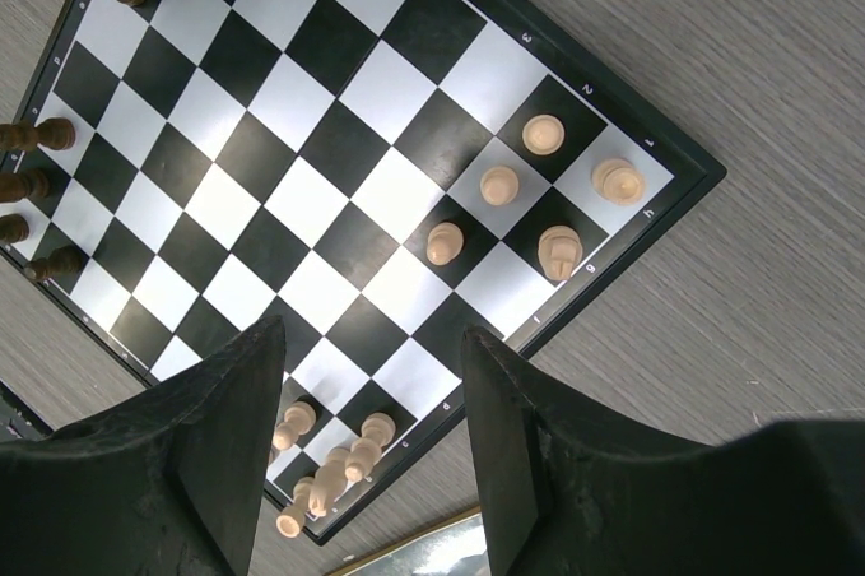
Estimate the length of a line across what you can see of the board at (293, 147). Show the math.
Real span ≈ 22.8 cm
Edges: (140, 6), (497, 334)
Span in pixels = √((497 - 140)² + (334 - 6)²) = 485 px
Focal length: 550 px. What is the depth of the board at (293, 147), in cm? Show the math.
Distance = focal length × real span / span in pixels = 550 × 22.8 / 485 = 25.9 cm
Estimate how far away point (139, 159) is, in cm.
28.2
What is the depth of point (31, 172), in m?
0.296
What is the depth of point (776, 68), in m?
0.211
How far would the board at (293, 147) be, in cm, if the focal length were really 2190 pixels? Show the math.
Distance = focal length × real span / span in pixels = 2190 × 22.8 / 485 = 103.0 cm
